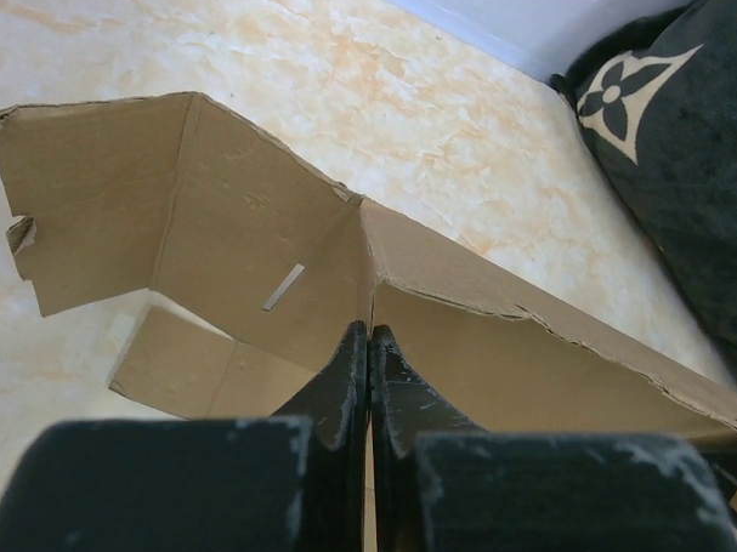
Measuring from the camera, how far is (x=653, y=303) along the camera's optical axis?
52.5 centimetres

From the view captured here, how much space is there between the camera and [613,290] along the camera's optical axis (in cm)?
50.1

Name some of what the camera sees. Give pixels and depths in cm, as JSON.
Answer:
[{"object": "cardboard", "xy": [258, 227], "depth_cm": 23.9}]

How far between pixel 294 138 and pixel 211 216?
16.1cm

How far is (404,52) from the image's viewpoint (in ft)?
1.548

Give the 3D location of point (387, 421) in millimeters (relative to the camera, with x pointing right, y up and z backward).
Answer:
(3, -24, -77)

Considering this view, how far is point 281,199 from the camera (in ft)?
0.731

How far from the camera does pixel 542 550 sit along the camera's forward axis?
29 millimetres

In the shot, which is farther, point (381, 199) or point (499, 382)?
point (381, 199)

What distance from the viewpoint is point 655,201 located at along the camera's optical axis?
48.8cm

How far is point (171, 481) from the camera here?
0.032 m

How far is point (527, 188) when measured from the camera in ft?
1.606

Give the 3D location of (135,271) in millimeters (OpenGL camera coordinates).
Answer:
(-137, 3, -279)

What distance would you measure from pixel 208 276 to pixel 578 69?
1.700 ft

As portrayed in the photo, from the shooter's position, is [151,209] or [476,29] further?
[476,29]

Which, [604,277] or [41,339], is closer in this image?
[41,339]

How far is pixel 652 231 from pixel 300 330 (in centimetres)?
42.9

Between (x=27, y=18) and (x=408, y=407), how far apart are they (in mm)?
384
